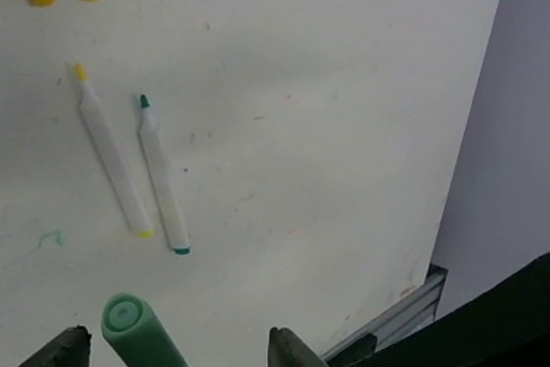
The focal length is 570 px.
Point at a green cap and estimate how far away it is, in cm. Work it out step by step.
Position in the image: (130, 328)
Endpoints: (122, 358), (162, 326)
Span in the image = √((162 − 122)² + (358 − 326)²) = 51 px
Physical span ≈ 1.2 cm
Distance from the camera = focal length × physical span ÷ span in the image = 570 × 1.2 ÷ 51 = 13.4 cm
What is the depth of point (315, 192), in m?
0.482
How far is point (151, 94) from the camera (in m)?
0.315
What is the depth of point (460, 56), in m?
0.598
